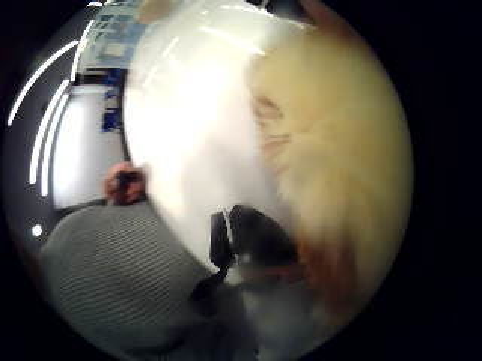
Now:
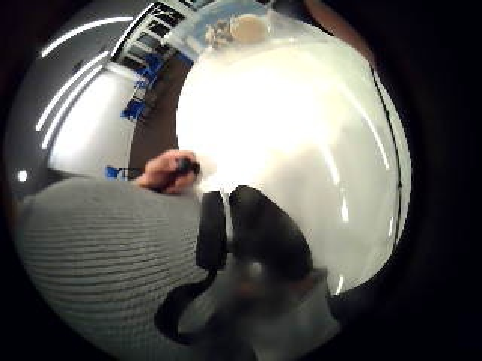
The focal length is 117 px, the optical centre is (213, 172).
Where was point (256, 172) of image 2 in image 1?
[176, 167]
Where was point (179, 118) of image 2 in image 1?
[125, 127]
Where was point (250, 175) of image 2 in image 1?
[173, 172]
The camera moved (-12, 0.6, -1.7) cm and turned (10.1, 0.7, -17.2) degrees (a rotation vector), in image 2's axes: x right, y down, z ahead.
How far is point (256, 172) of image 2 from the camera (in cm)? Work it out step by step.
Match in image 1: (176, 167)
Lens distortion: small
Without the rotation = (176, 167) rotated by (-10.1, -0.7, 17.2) degrees = (175, 176)
Parallax in x = 175 − 256 = -81 px
Pixels from centre = 175 − 213 = -38 px
Depth = (focal length × move right − pixels from centre × move ahead) / parallax = (117 × (-12) − (-38) × (-1.7)) / (-81) = (-1404 − 64.6) / (-81) = -1468.6 / (-81) = 18.1 cm
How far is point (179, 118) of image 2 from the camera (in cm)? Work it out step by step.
Match in image 1: (125, 127)
Lens distortion: too large to triangulate
Depth by eye ≈ 31.5 cm
